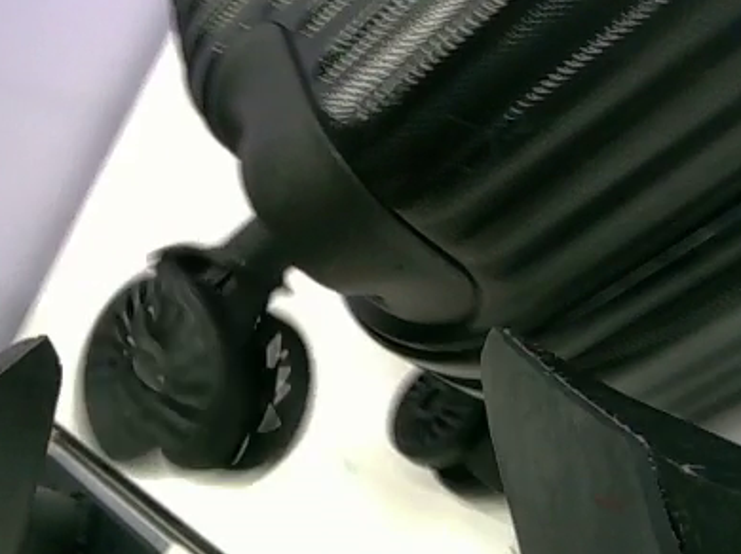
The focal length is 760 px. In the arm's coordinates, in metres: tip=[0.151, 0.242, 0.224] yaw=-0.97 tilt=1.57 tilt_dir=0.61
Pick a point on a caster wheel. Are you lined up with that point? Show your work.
Caster wheel: pixel (192, 374)
Going straight down, the gripper lands at: (677, 552)
Gap right in the image ≈ -0.060 m
Gap up in the image ≈ 0.025 m
Image right, in the arm's axes = (cos(yaw), sin(yaw)) = (cos(-0.97), sin(-0.97)) = (0.565, -0.825)
Image up, in the arm's axes = (-sin(yaw), cos(yaw)) = (0.825, 0.565)
Move = gap right × image right + gap up × image up = -0.060 × (0.565, -0.825) + 0.025 × (0.825, 0.565) = (-0.013, 0.064) m
New position = tip + move = (0.151, 0.242) + (-0.013, 0.064) = (0.138, 0.306) m
Length of the move = √((-0.013)² + 0.064²) = 0.065 m
Lined up (within 0.02 m)? 0.065 ≥ 0.02, so no
